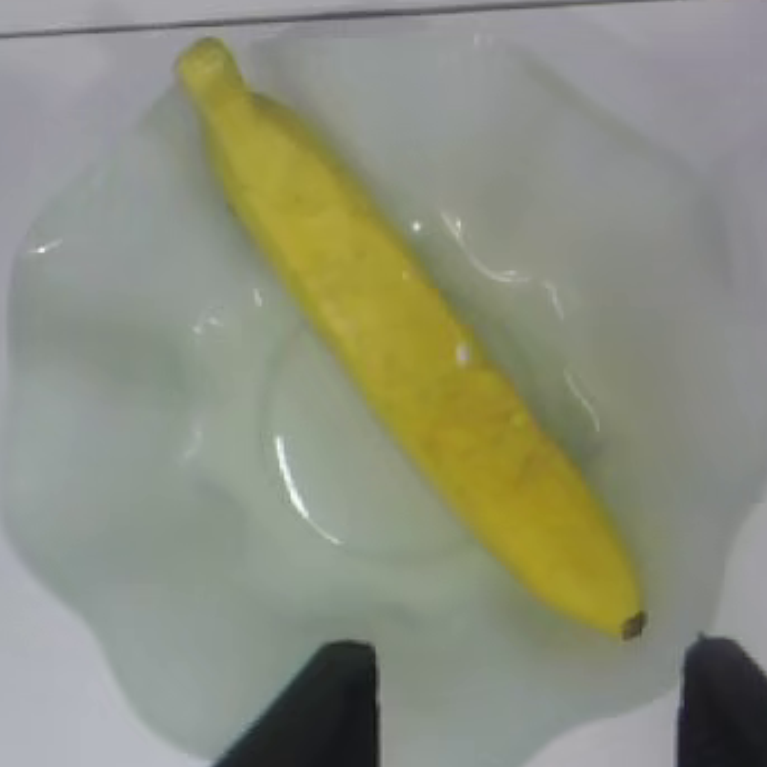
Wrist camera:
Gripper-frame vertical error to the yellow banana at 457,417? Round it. It's 4 cm down.
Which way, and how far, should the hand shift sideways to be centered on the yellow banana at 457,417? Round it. Just about 2 cm left.
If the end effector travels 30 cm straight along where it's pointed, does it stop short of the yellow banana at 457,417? No.
